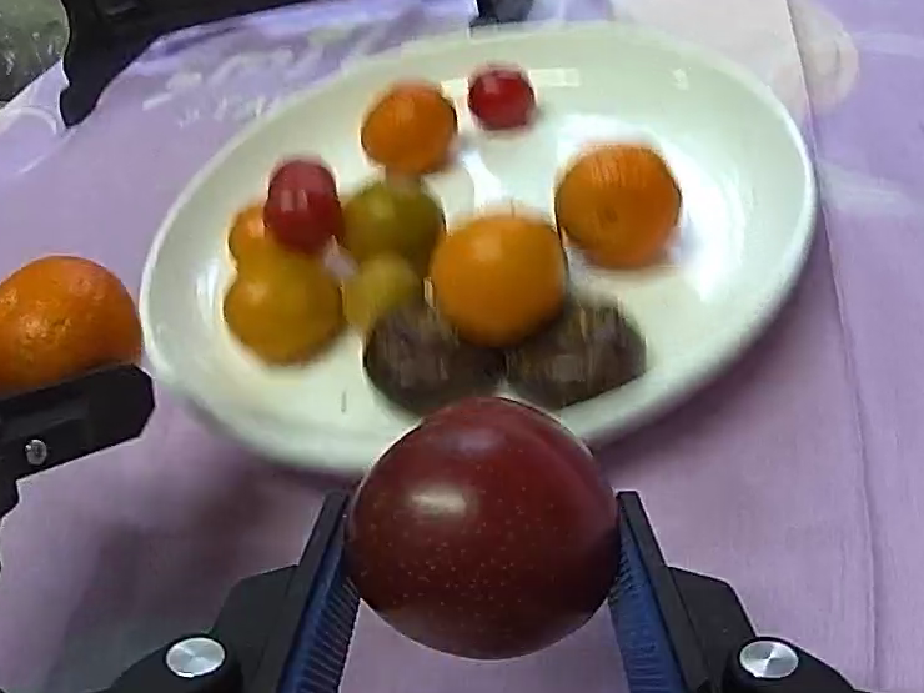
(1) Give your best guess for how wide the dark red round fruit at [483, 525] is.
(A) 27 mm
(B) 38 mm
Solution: B
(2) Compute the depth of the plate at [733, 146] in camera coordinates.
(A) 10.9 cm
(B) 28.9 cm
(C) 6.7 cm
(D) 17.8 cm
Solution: B
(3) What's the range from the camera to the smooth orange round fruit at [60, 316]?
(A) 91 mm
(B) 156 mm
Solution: B
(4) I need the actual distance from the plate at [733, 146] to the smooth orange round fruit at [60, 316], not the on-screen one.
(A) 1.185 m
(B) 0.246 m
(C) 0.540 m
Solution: B
